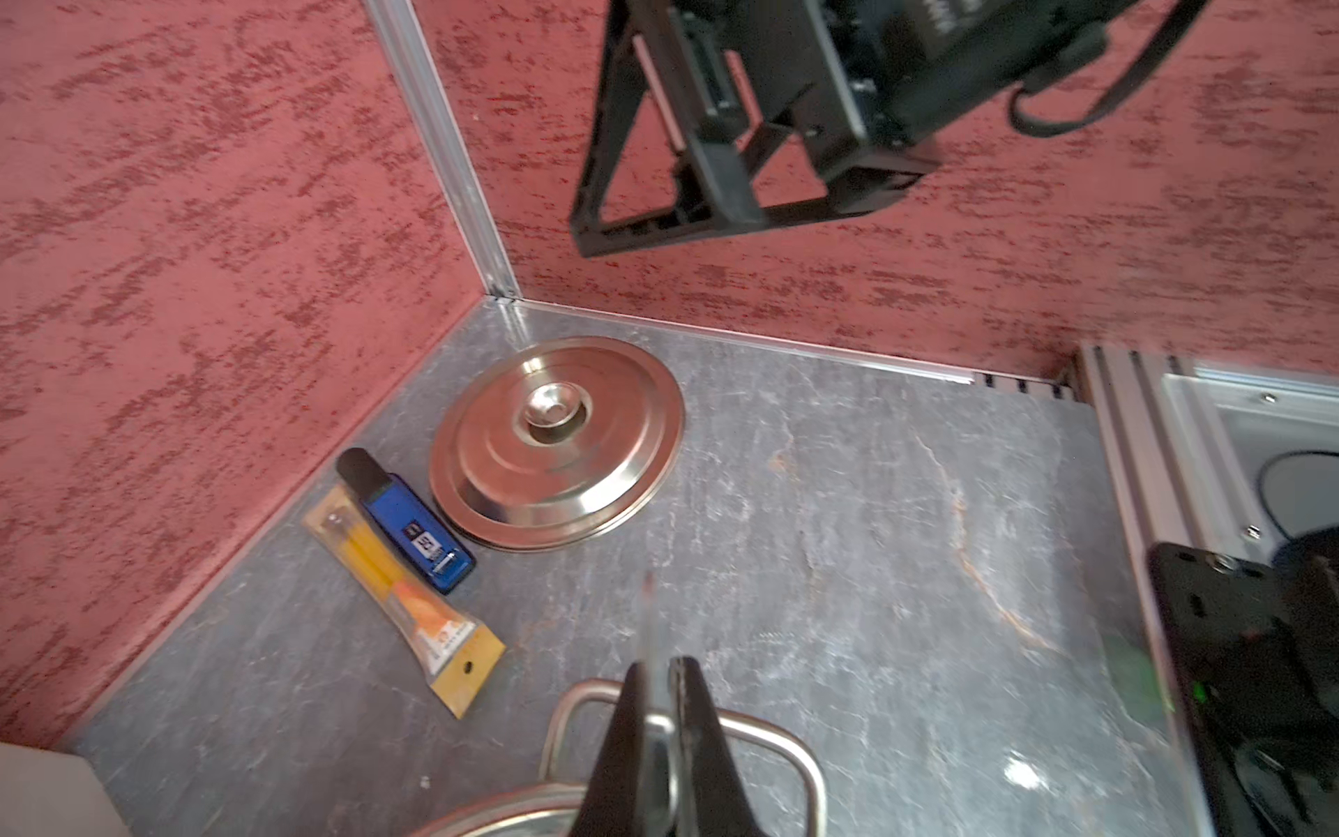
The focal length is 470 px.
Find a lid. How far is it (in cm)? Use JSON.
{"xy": [616, 450], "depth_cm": 44.9}
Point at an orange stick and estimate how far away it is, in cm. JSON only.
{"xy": [406, 600], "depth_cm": 37.1}
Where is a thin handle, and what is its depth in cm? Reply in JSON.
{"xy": [651, 623], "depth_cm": 35.5}
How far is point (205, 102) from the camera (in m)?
0.382
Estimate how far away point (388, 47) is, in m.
0.504
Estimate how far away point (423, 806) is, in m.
0.300
